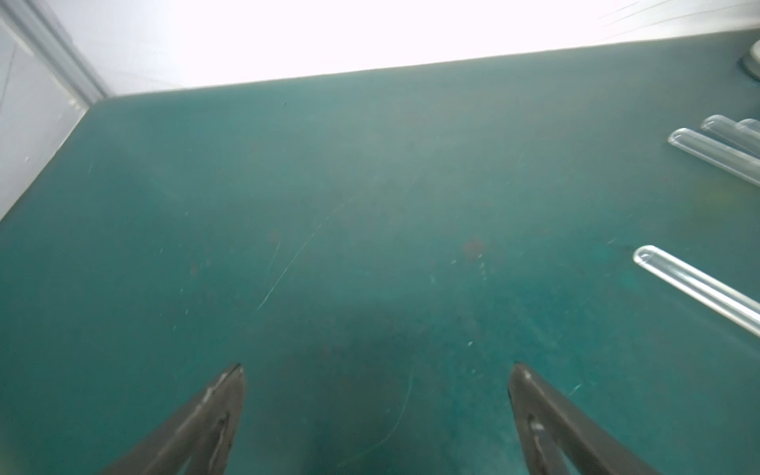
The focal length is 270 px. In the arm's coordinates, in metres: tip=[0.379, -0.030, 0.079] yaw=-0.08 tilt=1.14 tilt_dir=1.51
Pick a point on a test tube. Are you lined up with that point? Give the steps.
Test tube: pixel (690, 285)
Spot straight below the gripper: (381, 407)
Error right in the image ~ 0.217 m
Error up in the image ~ 0.067 m
Image right, in the arm's axes = (cos(yaw), sin(yaw)) = (cos(-0.08), sin(-0.08)) = (0.997, -0.080)
Image up, in the arm's axes = (-sin(yaw), cos(yaw)) = (0.080, 0.997)
Move = error right * image right + error up * image up = 0.217 * (0.997, -0.080) + 0.067 * (0.080, 0.997) = (0.222, 0.049) m
New position = tip + move = (0.379, -0.030) + (0.222, 0.049) = (0.601, 0.019) m
Length of the move = sqrt(0.222**2 + 0.049**2) = 0.227 m
Lined up (within 0.02 m)? 0.227 >= 0.02, so no
